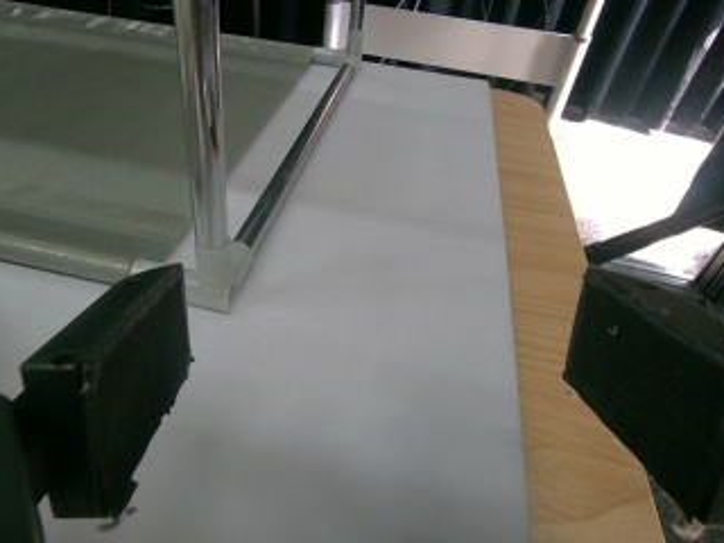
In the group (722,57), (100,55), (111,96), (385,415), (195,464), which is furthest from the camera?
(722,57)

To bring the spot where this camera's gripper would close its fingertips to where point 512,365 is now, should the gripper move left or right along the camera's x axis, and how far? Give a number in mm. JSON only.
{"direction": "right", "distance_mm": 48}

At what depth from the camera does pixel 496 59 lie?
1.223 m

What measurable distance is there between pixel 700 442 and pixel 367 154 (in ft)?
0.714

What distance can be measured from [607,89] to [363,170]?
1740 millimetres

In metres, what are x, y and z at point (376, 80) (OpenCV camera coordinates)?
(0.010, -0.136, 0.351)

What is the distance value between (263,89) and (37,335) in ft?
0.718

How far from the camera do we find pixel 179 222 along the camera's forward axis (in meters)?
0.196

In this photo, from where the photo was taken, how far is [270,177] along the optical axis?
236 millimetres

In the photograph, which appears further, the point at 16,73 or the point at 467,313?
the point at 16,73

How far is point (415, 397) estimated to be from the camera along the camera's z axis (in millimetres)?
151

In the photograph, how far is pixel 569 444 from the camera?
149 millimetres

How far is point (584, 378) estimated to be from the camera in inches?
3.73

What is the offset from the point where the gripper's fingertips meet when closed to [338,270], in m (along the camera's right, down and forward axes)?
(-0.011, -0.007, 0.078)

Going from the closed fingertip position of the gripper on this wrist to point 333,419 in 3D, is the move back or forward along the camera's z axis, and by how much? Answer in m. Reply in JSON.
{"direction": "forward", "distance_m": 0.028}

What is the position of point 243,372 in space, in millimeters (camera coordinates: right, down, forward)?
(-37, 31, 149)

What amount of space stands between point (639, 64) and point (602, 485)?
1839 millimetres

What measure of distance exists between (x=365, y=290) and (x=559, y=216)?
12.1 cm

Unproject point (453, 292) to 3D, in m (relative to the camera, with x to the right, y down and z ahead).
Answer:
(0.034, 0.008, 0.190)

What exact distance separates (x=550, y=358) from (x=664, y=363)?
3.93 inches

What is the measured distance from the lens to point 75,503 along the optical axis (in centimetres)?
6.2

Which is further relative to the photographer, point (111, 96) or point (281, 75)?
point (281, 75)

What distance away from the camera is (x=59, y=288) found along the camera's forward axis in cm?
16.4

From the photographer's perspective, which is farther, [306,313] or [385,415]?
[306,313]

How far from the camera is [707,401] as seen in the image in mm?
70

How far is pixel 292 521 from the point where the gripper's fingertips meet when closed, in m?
0.057

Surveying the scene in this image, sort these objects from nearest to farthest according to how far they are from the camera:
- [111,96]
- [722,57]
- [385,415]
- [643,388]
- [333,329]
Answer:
1. [643,388]
2. [385,415]
3. [333,329]
4. [111,96]
5. [722,57]
